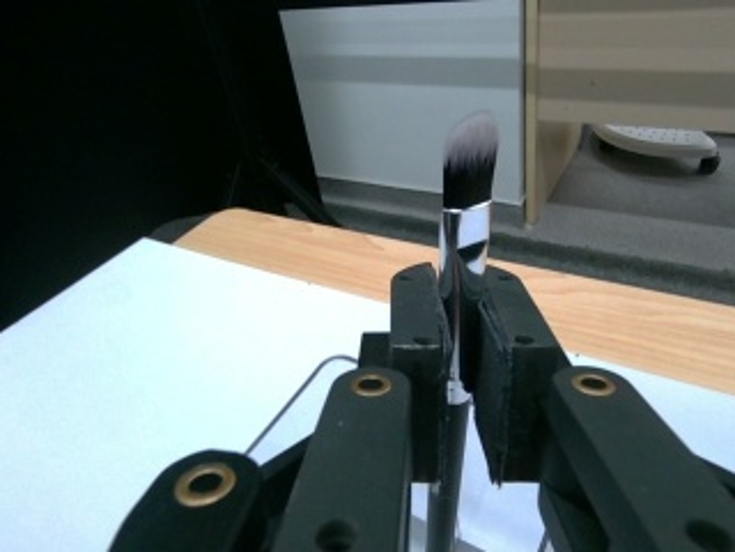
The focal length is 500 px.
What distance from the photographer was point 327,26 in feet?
4.524

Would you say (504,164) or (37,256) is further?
(504,164)

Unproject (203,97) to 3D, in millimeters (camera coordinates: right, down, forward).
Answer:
(-444, -486, 1396)

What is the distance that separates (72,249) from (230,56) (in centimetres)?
60.2

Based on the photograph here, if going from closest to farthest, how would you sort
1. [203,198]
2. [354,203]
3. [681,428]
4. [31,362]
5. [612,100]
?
1. [681,428]
2. [31,362]
3. [612,100]
4. [203,198]
5. [354,203]

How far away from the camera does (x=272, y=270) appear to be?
0.441 m

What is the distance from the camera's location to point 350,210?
1.651 m

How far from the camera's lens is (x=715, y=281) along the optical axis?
1125mm

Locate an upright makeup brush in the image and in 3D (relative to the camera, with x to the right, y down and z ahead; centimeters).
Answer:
(462, 219), at (1.8, -1.0, 9.0)

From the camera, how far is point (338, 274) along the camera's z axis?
16.48 inches

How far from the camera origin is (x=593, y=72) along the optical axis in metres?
1.123

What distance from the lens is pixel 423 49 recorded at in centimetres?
127.6

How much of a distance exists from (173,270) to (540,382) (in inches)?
16.10

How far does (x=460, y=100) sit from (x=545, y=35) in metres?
0.260

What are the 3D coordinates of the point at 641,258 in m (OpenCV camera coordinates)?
(0.710, -0.044, 1.233)

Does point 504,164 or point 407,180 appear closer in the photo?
point 504,164

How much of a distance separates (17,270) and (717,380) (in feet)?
4.231

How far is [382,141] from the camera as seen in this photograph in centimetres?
150.4
